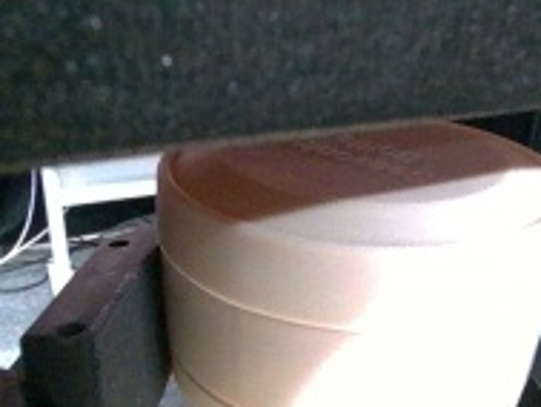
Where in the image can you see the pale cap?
(362, 308)
